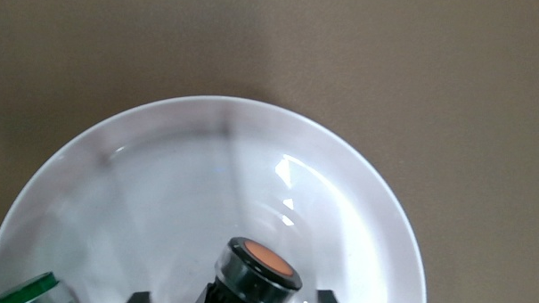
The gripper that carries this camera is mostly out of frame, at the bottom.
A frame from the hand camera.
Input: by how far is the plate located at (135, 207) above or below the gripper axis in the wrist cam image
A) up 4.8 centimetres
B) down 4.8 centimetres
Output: A) up 4.8 centimetres
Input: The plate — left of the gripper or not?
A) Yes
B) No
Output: A) Yes
